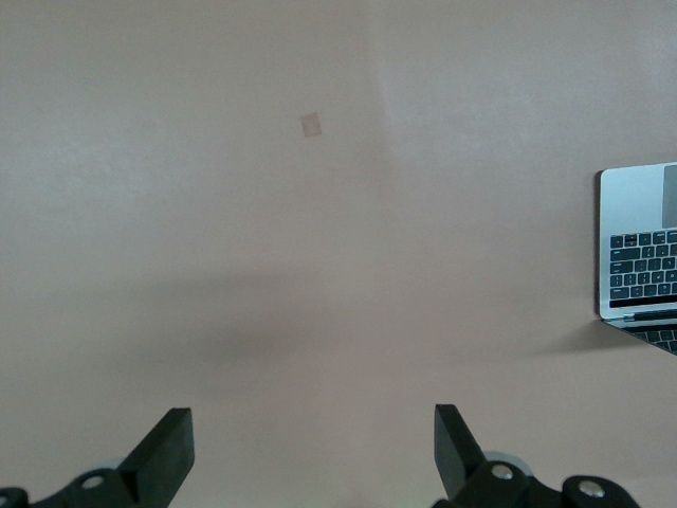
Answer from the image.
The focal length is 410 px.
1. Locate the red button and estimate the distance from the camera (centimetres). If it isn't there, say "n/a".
n/a
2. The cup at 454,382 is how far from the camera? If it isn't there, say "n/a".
n/a
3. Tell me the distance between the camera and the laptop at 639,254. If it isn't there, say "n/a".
56.2 centimeters
